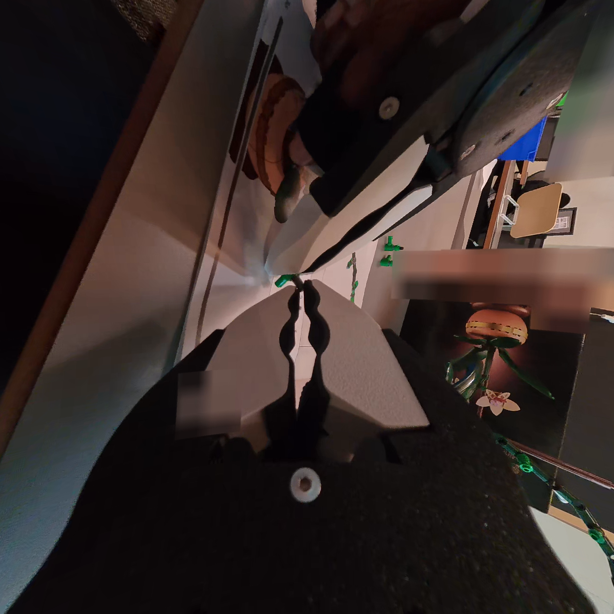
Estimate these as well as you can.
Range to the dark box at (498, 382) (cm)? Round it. approx. 31 cm
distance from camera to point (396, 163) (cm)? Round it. approx. 9 cm
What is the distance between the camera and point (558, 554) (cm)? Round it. approx. 211 cm
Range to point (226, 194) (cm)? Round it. approx. 12 cm
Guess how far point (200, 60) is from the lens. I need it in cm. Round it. approx. 10 cm
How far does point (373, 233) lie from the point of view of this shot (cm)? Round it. approx. 15 cm
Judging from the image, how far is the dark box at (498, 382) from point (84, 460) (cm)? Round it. approx. 38 cm
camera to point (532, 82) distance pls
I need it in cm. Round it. approx. 8 cm
